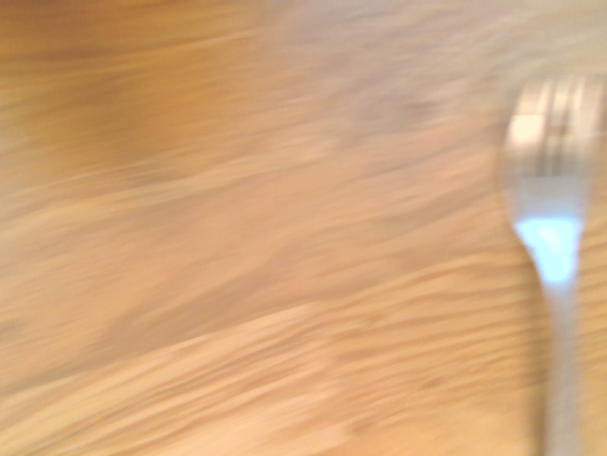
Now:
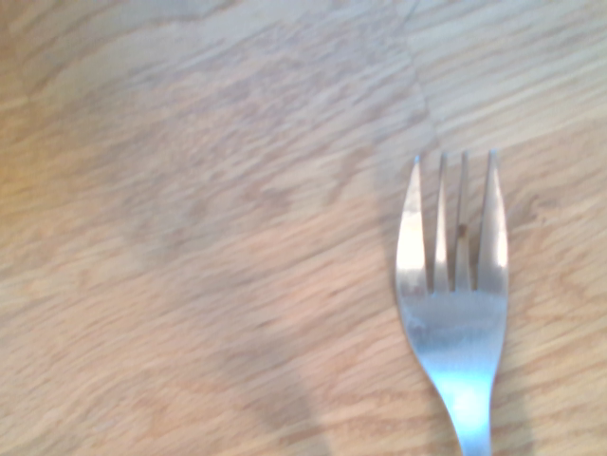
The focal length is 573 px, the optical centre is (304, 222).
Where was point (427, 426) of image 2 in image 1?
[517, 272]
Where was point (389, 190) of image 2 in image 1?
[496, 107]
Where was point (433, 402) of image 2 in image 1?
[522, 255]
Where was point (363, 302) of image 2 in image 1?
[475, 185]
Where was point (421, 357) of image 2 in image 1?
[517, 222]
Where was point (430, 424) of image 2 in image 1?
[519, 270]
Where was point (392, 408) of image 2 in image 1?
[492, 259]
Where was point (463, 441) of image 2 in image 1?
[543, 281]
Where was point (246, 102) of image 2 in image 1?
[396, 39]
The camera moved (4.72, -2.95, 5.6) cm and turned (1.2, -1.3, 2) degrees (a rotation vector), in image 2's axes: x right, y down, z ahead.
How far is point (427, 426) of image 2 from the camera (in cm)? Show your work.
In image 1: (517, 272)
Lens distortion: small
With the camera's turn undone = (517, 272) rotated by (-1.2, 1.3, -2) degrees = (534, 277)
Parallax in y = 277 - 426 = -149 px
Pixels from centre = 277 - 222 = 55 px
Depth = (focal length * move down - pixels from centre * move ahead) / parallax = (573 * (-2.95) - 55 * 5.6) / (-149) = (-1690.35 - 308) / (-149) = -1998.35 / (-149) = 13.4 cm
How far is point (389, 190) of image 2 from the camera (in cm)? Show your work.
In image 1: (496, 107)
Lens distortion: small
With the camera's turn undone = (496, 107) rotated by (-1.2, 1.3, -2) degrees = (506, 112)
Parallax in x = 506 - 389 = 117 px
Pixels from centre = 506 - 304 = 202 px
Depth = (focal length * move right - pixels from centre * move ahead) / parallax = (573 * 4.72 - 202 * 5.6) / 117 = (2704.56 - 1131.2) / 117 = 1573.36 / 117 = 13.4 cm
